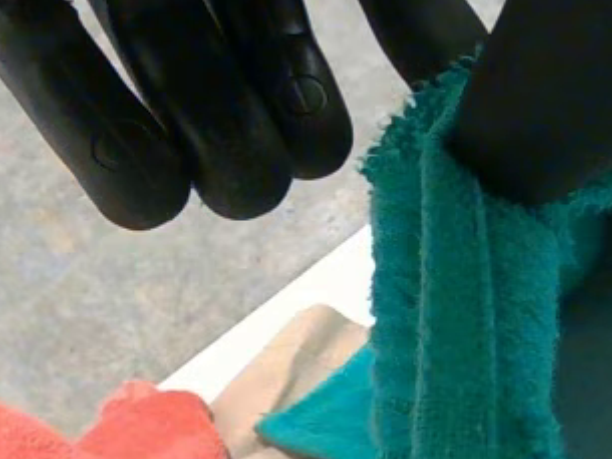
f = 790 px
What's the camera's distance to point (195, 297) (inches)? Roughly 25.8 in from the viewpoint.
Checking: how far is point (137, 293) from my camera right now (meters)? Depth: 0.644 m.
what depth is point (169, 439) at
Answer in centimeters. The camera is 39.0 cm from point (169, 439).
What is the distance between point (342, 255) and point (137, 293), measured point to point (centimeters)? 16.9 cm or so.
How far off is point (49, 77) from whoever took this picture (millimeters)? It's roughly 119 mm from the lens.
